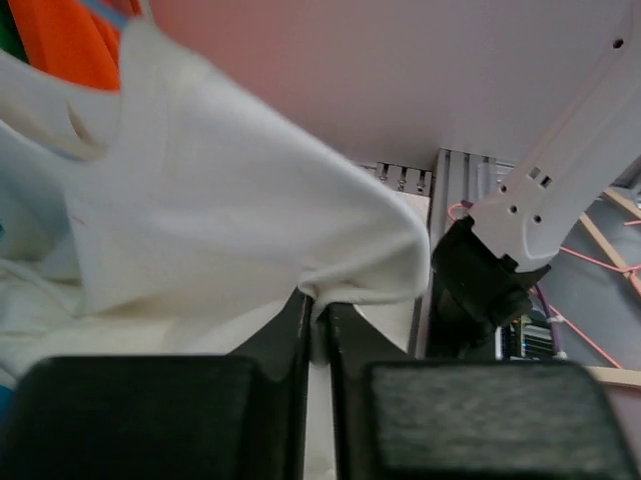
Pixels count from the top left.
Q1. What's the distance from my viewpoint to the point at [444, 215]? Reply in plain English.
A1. 54.4 centimeters or so.

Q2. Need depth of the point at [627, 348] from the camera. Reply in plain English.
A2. The camera is 41.7 centimeters from the point at [627, 348].

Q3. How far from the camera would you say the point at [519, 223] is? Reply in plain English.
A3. Its depth is about 28.8 centimeters.

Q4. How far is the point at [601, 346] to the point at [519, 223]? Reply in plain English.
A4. 23.9 centimeters

